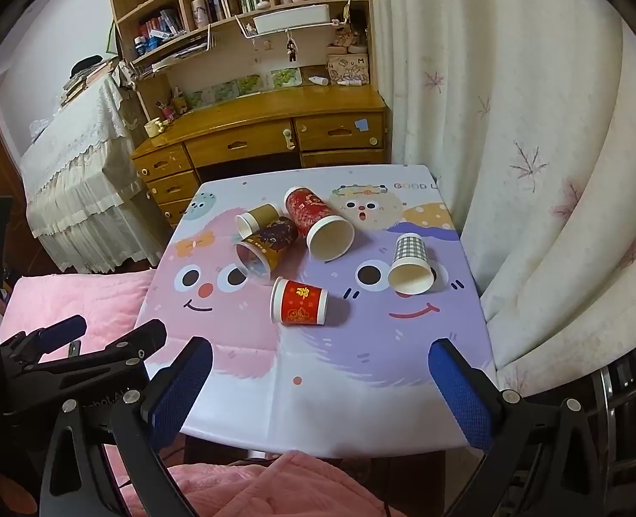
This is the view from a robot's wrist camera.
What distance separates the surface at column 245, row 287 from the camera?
48.5 centimetres
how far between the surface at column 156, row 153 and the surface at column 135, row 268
85.7 centimetres
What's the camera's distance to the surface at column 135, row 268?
145.9 centimetres
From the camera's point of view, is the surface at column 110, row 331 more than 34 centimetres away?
yes
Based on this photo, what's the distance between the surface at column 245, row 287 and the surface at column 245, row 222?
12.9 centimetres
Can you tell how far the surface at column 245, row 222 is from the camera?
50.2 centimetres
